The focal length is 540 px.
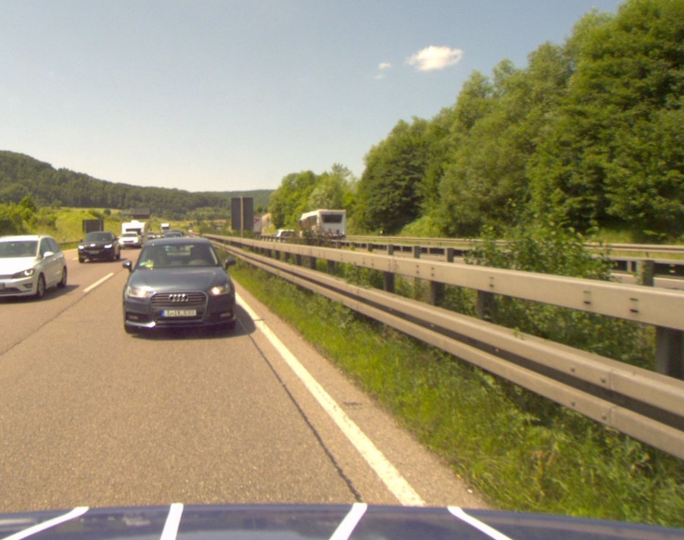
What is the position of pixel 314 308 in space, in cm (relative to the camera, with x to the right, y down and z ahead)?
(-55, 60, 874)

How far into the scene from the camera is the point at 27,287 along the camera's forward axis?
35.3 feet

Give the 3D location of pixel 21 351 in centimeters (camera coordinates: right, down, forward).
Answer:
(-445, 120, 672)

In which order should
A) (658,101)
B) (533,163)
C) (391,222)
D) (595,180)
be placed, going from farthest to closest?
(391,222) → (533,163) → (595,180) → (658,101)

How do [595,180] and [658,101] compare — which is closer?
[658,101]

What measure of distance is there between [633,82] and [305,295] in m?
30.4

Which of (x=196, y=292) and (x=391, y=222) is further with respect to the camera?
(x=391, y=222)

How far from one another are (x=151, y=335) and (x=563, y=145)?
3613cm

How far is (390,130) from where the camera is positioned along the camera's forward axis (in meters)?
79.9

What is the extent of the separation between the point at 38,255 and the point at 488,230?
1493 inches

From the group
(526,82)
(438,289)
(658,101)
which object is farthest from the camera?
(526,82)

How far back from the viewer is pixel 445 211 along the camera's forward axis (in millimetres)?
48671

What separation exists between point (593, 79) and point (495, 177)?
1062 cm

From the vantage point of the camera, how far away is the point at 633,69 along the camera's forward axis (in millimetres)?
34445

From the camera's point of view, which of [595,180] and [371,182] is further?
[371,182]

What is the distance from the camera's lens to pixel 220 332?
8517mm

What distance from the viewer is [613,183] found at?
33.3 metres

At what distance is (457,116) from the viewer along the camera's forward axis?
5917 cm

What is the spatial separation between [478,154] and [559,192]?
9.03m

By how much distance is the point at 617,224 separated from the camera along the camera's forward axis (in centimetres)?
3755

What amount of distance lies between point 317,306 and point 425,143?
56452 millimetres

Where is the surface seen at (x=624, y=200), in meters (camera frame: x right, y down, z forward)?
(13.19, -3.64, 32.58)

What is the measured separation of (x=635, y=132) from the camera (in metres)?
33.9
